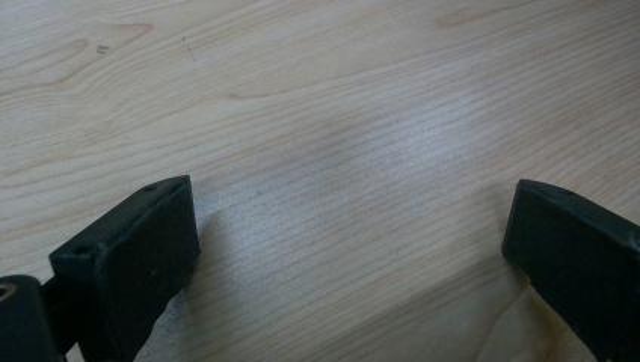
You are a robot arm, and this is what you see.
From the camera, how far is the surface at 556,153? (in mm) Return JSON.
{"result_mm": 135}
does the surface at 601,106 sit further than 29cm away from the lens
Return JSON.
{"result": false}
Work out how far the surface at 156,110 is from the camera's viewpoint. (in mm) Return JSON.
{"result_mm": 139}
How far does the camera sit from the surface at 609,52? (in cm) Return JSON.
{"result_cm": 15.6}
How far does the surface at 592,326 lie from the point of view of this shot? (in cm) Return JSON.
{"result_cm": 6.9}
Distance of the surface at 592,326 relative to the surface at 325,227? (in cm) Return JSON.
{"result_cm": 7.8}
